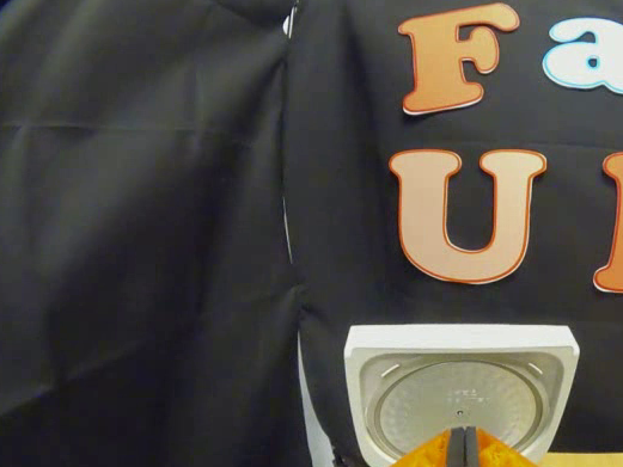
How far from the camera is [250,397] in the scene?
2.674 ft

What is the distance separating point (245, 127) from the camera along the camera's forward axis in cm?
88.7

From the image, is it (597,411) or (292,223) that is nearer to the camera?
(597,411)

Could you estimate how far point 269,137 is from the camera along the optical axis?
38.05 inches

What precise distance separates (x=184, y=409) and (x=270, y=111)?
0.799 meters

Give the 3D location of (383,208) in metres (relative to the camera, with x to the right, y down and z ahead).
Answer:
(0.165, -0.066, 0.877)

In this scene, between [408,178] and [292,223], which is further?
[292,223]

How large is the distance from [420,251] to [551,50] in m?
0.588

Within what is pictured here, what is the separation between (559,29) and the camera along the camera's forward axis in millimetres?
597

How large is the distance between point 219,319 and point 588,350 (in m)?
0.774

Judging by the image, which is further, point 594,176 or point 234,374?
point 234,374

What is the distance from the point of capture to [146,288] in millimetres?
647

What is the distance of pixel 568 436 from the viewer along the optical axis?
1.877 feet

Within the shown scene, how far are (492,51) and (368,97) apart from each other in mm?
315

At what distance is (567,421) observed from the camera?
578 millimetres

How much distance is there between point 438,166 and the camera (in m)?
0.765

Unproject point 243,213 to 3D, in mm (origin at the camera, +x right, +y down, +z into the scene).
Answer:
(-162, -55, 884)
